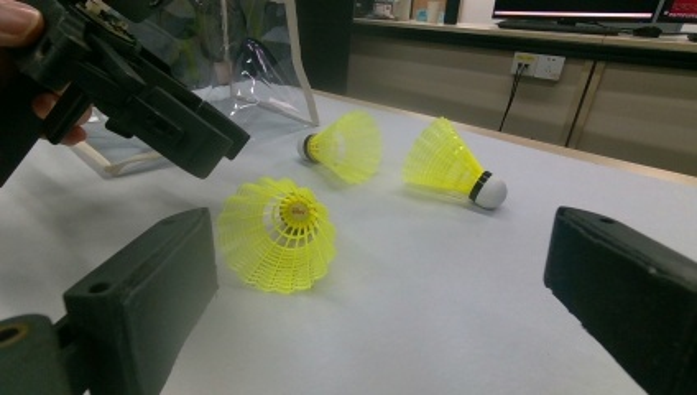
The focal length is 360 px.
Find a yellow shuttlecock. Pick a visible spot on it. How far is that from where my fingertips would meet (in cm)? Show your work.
Where the fingertips would meet: at (376, 217), depth ≈ 11.2 cm
Yellow shuttlecock: at (275, 226), depth ≈ 23.1 cm
Ahead = object depth - fingertip depth = 23.1 - 11.2 = 11.9 cm
Right of the fingertips ≈ -5.6 cm
Down from the fingertips ≈ 1.2 cm
Straight-line distance = √(ahead² + right² + down²) = √(11.9² + (-5.6)² + 1.2²) = 13.2 cm
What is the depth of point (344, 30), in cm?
136.1
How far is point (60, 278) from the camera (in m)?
0.201
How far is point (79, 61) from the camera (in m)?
0.132
